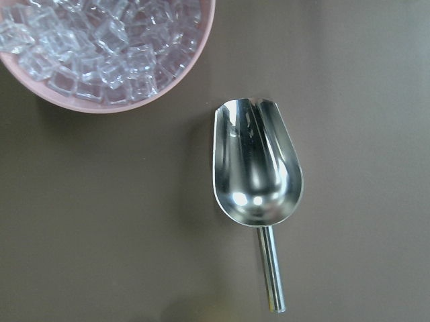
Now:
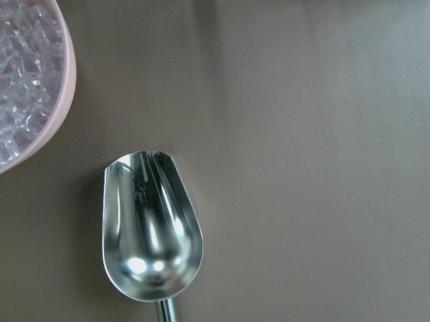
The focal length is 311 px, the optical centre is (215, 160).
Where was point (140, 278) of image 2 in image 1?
[242, 209]
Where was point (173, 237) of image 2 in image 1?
[272, 175]
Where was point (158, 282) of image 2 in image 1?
[258, 214]
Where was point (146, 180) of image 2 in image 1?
[249, 124]
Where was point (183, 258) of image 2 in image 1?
[281, 194]
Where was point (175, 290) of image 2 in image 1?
[276, 220]
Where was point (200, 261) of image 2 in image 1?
[299, 196]
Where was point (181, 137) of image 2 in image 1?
[279, 87]
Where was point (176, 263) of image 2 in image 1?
[275, 198]
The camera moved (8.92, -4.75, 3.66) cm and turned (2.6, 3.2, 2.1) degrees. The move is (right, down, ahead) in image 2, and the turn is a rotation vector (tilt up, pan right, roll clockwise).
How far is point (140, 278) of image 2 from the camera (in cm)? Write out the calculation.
In image 1: (242, 209)
Lens distortion: small
Corrected for the turn = (242, 209) rotated by (-2.6, -3.2, -2.1) degrees = (227, 223)
Parallax in x = 227 − 140 = 87 px
Pixels from centre = 227 − 215 = 12 px
Depth = (focal length × move right − pixels from centre × move ahead) ÷ parallax = (311 × 8.92 − 12 × 3.66) ÷ 87 = (2774.12 − 43.92) ÷ 87 = 2730.2 ÷ 87 = 31.4 cm
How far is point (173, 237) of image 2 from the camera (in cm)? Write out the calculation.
In image 1: (272, 175)
Lens distortion: small
Corrected for the turn = (272, 175) rotated by (-2.6, -3.2, -2.1) degrees = (255, 187)
Parallax in x = 255 − 173 = 82 px
Pixels from centre = 255 − 215 = 40 px
Depth = (focal length × move right − pixels from centre × move ahead) ÷ parallax = (311 × 8.92 − 40 × 3.66) ÷ 82 = (2774.12 − 146.4) ÷ 82 = 2627.72 ÷ 82 = 32.0 cm
